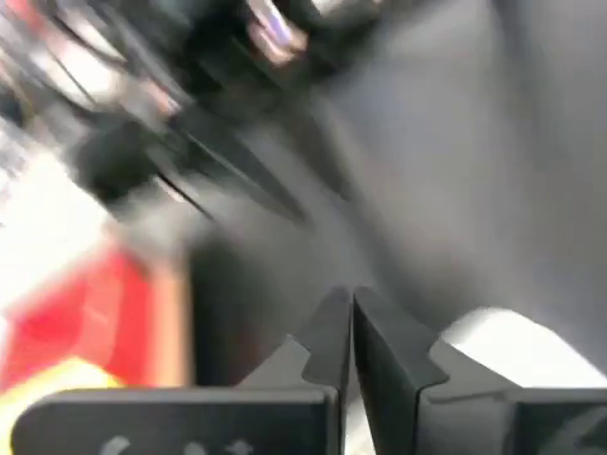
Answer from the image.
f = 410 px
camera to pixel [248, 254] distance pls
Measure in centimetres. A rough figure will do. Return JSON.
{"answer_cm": 47}
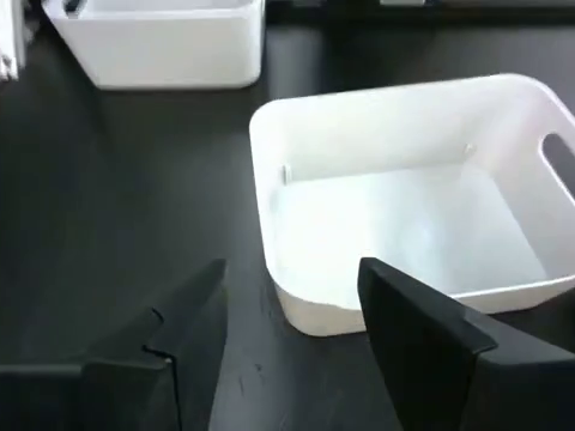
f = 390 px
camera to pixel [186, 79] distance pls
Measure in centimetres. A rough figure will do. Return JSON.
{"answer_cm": 37}
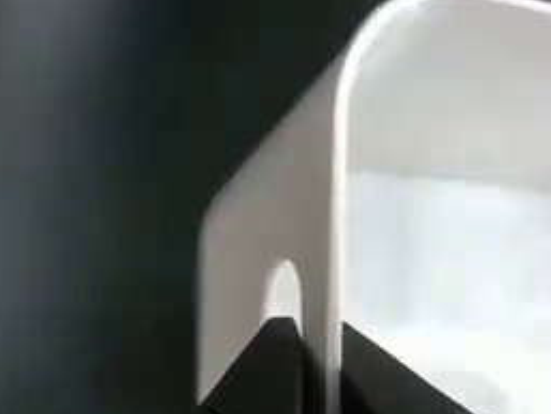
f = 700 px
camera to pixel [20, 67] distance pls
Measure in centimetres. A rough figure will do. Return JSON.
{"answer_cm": 38}
